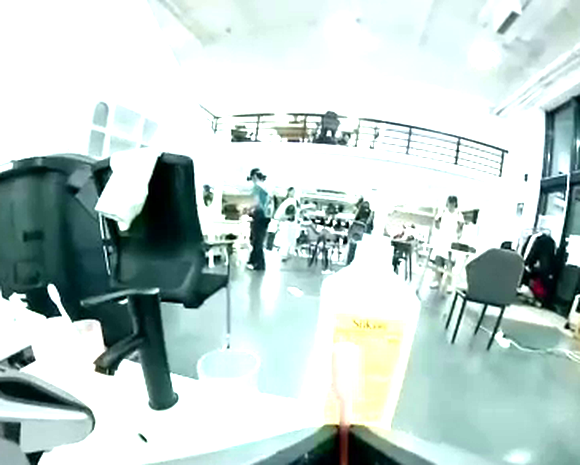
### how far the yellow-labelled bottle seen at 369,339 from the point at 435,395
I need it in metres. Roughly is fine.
About 1.3 m.

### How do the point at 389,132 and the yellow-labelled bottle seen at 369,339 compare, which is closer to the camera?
The yellow-labelled bottle seen at 369,339.

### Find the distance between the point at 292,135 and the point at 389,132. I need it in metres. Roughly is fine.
About 2.4 m.

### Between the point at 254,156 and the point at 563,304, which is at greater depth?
The point at 254,156.

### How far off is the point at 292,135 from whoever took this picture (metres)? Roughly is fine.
About 6.3 m.

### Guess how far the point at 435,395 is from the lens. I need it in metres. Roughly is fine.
About 0.9 m.

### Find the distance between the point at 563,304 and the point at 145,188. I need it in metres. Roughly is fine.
About 5.5 m.

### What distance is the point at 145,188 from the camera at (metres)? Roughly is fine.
About 0.8 m.

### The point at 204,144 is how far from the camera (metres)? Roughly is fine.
About 4.1 m.

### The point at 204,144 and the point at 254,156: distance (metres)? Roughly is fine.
About 2.3 m.

